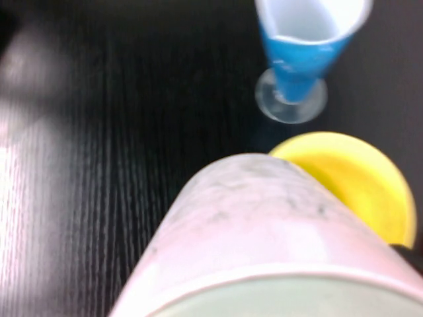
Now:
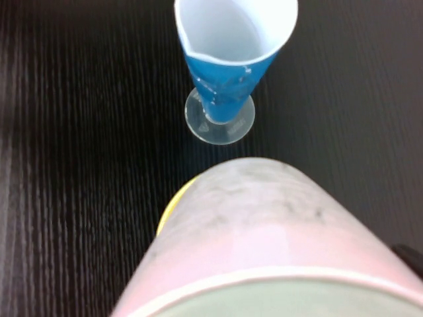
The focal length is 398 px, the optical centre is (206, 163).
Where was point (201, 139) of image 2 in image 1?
[273, 118]
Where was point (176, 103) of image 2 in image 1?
[250, 87]
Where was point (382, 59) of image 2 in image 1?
out of view
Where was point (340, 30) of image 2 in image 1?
[406, 11]
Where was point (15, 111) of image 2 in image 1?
[112, 99]
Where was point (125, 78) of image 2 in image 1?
[204, 67]
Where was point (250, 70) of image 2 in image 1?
[326, 48]
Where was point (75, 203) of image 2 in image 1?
[163, 176]
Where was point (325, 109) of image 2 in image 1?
[393, 87]
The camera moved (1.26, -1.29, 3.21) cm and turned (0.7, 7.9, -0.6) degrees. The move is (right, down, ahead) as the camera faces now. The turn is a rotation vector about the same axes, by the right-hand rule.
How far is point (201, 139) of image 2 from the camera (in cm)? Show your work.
Same point in image 1: (273, 118)
Lens distortion: small
With the camera's turn undone = (273, 118) rotated by (-0.7, -7.9, 0.6) degrees = (218, 124)
Disparity in x = 218 − 201 = 17 px
Pixels from centre = 218 − 206 = 12 px
Depth = (focal length × move right − pixels from centre × move ahead) ÷ disparity = (398 × 1.26 − 12 × 3.21) ÷ 17 = (501.48 − 38.52) ÷ 17 = 462.96 ÷ 17 = 27.2 cm
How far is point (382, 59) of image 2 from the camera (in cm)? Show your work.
Same point in image 1: out of view, so can't triangulate
Depth ≈ 30.0 cm
